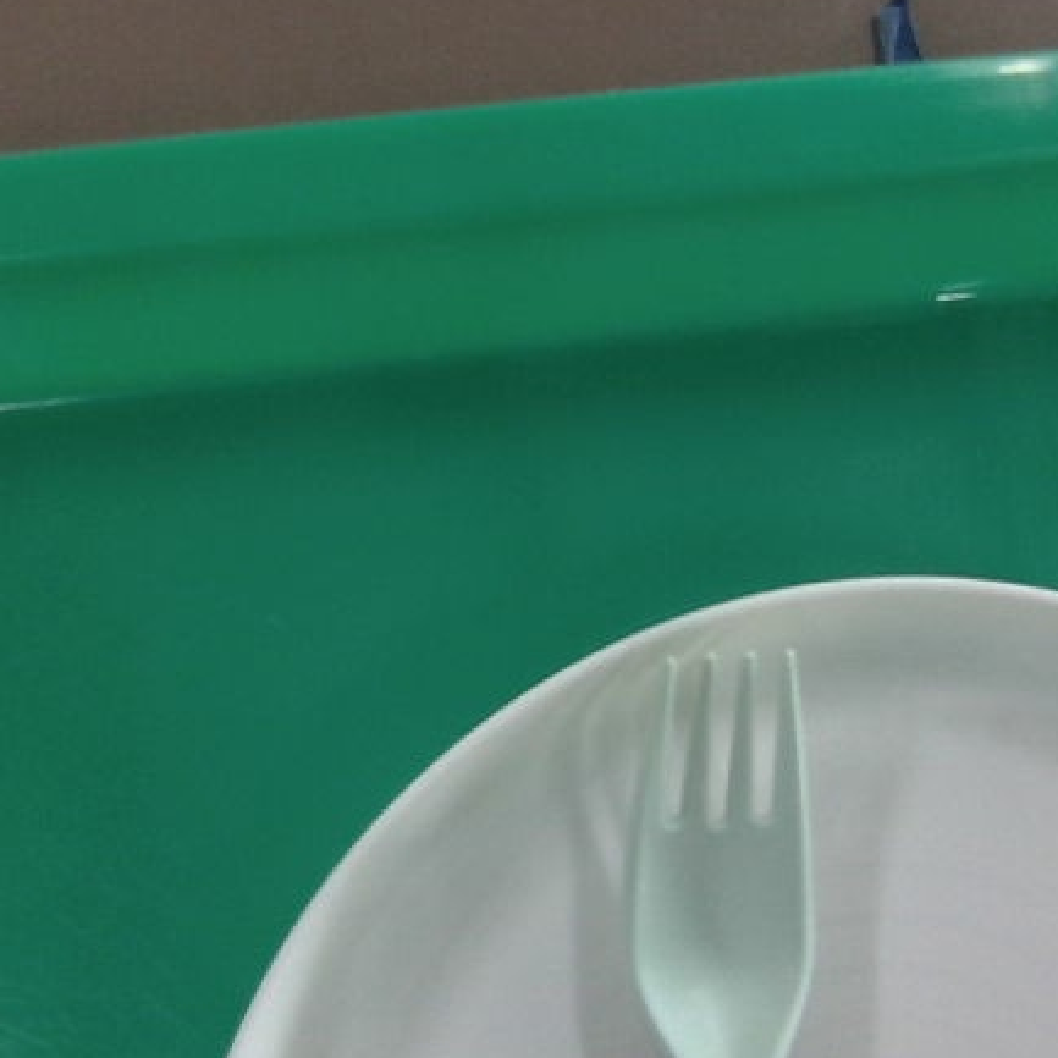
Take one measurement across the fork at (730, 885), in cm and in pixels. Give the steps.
True size ≈ 2.4 cm
Edge pixels: (631, 885), (809, 885)
Size in the image = 809 − 631 = 178 px
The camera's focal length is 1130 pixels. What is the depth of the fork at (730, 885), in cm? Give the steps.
Distance from the camera = focal length × true size / size in the image = 1130 × 2.4 / 178 = 15.2 cm
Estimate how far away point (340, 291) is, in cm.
14.9
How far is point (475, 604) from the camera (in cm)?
16.7
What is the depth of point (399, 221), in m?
0.137
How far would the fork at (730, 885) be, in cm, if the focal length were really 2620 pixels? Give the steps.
Distance from the camera = focal length × true size / size in the image = 2620 × 2.4 / 178 = 35.3 cm
